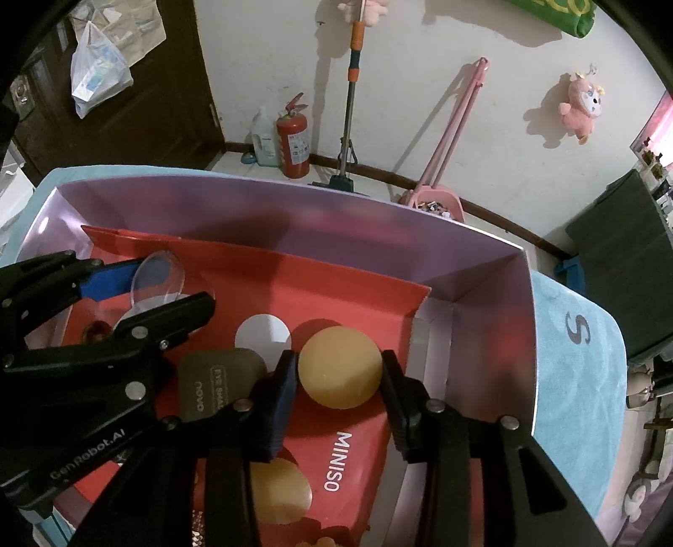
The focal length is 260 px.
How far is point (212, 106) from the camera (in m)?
0.892
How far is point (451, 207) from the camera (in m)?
1.038
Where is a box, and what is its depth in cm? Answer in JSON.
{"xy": [484, 269], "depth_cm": 10.4}
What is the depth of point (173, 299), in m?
0.105
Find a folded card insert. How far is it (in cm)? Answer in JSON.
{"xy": [345, 295], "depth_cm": 13.5}
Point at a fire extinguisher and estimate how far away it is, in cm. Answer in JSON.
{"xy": [293, 139], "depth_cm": 90.3}
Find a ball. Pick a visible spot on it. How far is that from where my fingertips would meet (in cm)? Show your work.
Where the fingertips would meet: pixel (339, 362), depth ~ 12.9 cm
Ball: pixel (340, 367), depth ~ 10.8 cm
Forward = object depth - fingertip depth = 10.8 - 12.9 = -2.1 cm
Right of the fingertips ~ 0.0 cm
Down from the fingertips ~ -0.4 cm
Straight-line distance = sqrt(forward**2 + right**2 + down**2) = sqrt((-2.1)**2 + 0.0**2 + (-0.4)**2) = 2.1 cm
